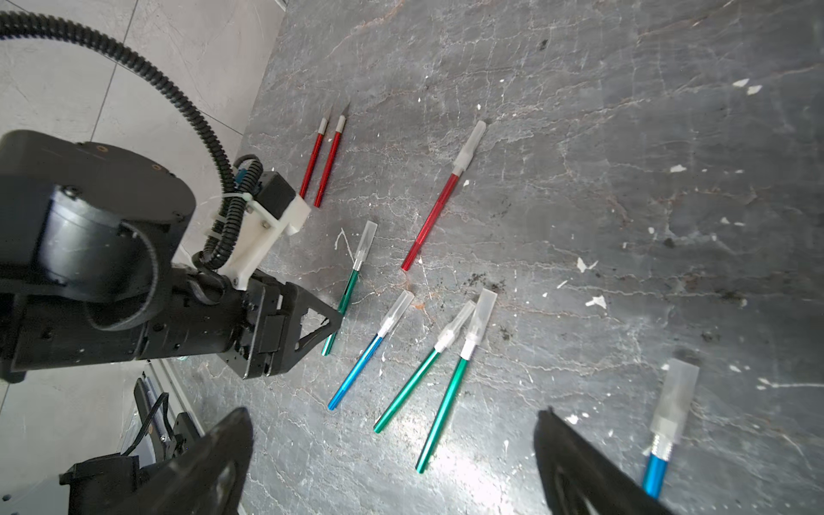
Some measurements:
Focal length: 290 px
Current distance from fingertips to the translucent protective cap @ (367, 234)?
about 235 mm
